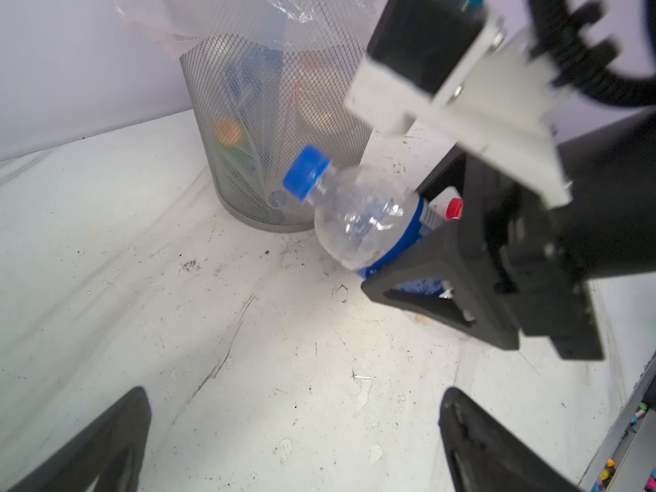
Q1. How far away does the spot at pixel (144, 12) sit from the point where this was shot? A rough figure will do.
A1. 21 cm.

Q2. How far is the spot at pixel (218, 90) from where the picture was taken? A rough figure will do.
A2. 25 cm.

Q3. quick check: the spot at pixel (189, 154) or the spot at pixel (477, 363) closer to cam?
A3. The spot at pixel (477, 363).

Q4. Find which of the spot at pixel (25, 199) and the spot at pixel (232, 427) lies farther from the camera.
A4. The spot at pixel (25, 199).

Q5. Distance from camera to the spot at pixel (367, 87): does it exceed 6 cm?
A5. Yep.

